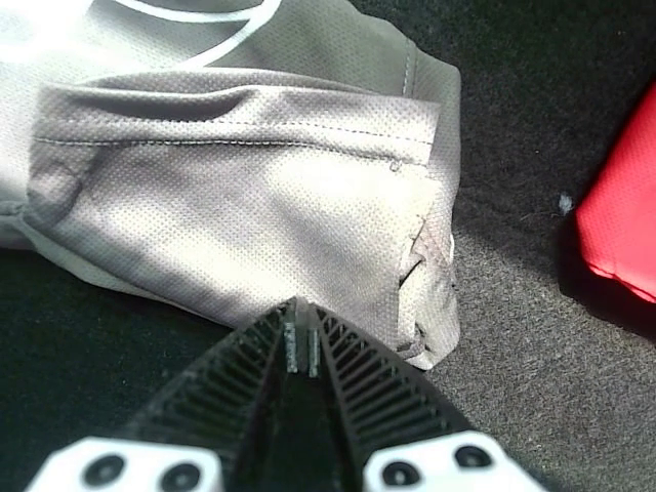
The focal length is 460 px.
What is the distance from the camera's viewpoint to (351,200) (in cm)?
15.0

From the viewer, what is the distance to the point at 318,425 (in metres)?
0.201

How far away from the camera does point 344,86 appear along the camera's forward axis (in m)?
0.147

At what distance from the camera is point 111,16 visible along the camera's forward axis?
0.156 metres

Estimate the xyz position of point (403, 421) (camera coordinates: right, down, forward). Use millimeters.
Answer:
(15, 34, 88)

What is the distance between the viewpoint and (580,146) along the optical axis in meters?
0.182

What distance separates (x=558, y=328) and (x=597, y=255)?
0.142ft

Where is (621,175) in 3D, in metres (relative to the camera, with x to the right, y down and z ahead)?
(0.107, -0.023, 0.168)

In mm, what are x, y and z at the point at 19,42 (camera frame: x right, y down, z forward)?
(-104, -67, 158)

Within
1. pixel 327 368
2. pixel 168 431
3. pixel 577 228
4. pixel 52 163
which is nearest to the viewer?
pixel 168 431

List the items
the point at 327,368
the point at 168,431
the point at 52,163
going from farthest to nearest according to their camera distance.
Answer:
the point at 52,163
the point at 327,368
the point at 168,431

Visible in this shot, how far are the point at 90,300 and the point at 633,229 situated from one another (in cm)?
20.7

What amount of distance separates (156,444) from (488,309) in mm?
151

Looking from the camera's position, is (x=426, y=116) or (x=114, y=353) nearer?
(x=426, y=116)

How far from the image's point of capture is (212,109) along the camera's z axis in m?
0.146

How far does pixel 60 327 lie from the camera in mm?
190

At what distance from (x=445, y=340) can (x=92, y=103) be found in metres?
0.140

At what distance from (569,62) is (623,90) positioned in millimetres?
25

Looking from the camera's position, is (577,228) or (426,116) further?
(577,228)

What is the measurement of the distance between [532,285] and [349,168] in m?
0.099

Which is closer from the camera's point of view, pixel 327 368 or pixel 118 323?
pixel 327 368

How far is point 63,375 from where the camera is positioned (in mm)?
194

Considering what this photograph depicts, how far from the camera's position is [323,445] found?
0.204 m
